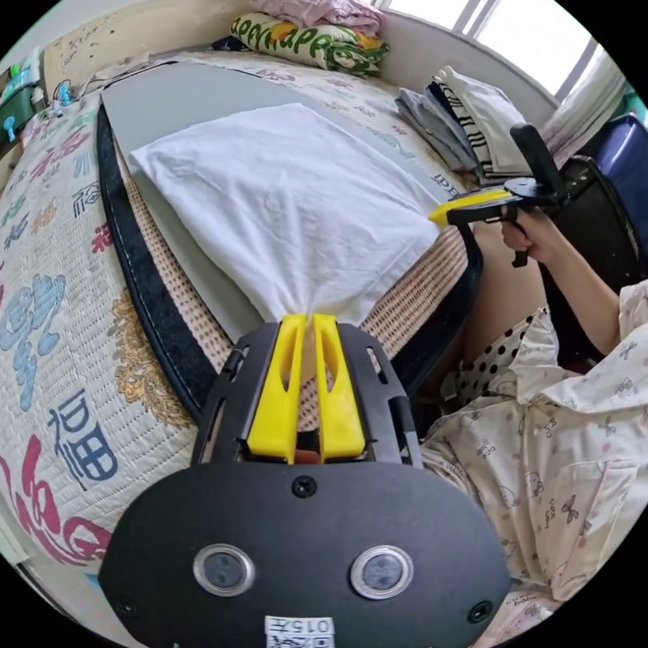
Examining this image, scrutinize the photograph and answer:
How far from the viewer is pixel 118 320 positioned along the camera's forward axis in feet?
0.530

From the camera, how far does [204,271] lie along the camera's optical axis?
0.197 meters

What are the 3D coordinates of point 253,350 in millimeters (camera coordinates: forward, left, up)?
(95, 31, -12)

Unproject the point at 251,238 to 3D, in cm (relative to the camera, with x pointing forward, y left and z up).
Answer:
(20.2, 7.1, 8.4)

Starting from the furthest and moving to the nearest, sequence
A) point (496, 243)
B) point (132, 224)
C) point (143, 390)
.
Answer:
point (496, 243) > point (132, 224) > point (143, 390)

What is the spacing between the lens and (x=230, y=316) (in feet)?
0.631

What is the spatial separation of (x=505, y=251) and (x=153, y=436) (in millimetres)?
621

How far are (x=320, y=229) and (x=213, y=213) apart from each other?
118 mm

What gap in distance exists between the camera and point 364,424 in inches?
2.74

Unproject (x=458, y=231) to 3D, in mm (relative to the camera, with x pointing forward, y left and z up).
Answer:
(355, -256, 168)

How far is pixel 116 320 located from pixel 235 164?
0.231 m

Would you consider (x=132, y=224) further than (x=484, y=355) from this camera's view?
No

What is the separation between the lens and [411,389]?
0.782 ft

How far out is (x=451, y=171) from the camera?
0.482 metres

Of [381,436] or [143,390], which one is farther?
[143,390]

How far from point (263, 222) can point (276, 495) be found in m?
0.227

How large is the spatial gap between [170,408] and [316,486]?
0.561 ft

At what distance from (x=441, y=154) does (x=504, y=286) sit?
43.6 cm

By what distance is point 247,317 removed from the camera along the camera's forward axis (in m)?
0.196

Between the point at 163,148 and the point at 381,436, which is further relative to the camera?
the point at 163,148

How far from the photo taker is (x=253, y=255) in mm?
196

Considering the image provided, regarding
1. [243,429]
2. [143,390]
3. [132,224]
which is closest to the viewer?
[243,429]

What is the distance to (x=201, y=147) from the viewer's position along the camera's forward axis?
22.1 cm
